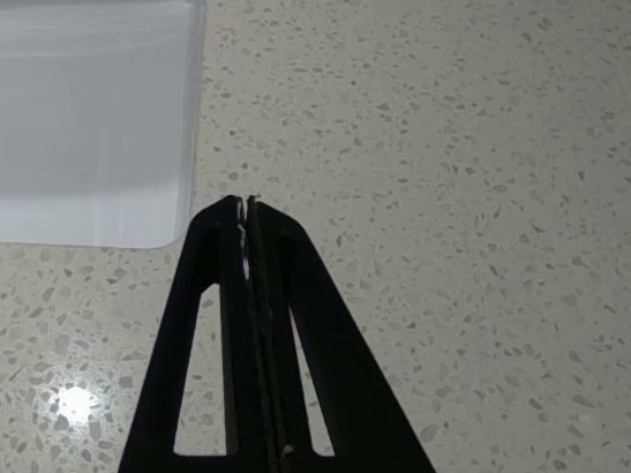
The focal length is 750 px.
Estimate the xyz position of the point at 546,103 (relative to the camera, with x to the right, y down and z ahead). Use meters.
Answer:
(0.093, -0.055, 0.325)

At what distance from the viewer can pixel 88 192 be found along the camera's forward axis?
0.385m

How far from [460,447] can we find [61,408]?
0.399 feet

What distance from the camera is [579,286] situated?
0.276 meters

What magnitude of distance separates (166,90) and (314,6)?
0.410 feet

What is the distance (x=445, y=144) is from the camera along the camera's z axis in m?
0.301

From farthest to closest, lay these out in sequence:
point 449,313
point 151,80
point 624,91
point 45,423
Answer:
1. point 151,80
2. point 624,91
3. point 449,313
4. point 45,423

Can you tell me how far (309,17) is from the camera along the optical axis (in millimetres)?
342

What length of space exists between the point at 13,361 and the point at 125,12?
32.0 cm

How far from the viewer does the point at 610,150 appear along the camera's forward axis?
31.7 centimetres

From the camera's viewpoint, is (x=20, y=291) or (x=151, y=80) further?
(x=151, y=80)

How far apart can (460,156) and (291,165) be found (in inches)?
2.56

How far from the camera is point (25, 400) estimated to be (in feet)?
0.701

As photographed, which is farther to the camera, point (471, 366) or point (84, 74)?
point (84, 74)

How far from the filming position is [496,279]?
271mm

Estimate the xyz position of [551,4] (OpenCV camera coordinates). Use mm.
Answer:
(106, -106, 364)

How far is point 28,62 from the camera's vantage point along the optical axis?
45.0 cm

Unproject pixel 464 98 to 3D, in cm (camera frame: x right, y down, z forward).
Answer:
(5.9, -5.6, 31.7)

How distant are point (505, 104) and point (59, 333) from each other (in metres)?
0.201

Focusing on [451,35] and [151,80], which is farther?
[151,80]

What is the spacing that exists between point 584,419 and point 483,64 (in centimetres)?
15.6

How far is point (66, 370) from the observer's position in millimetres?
221

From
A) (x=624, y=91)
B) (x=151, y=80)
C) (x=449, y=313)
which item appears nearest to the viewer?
(x=449, y=313)
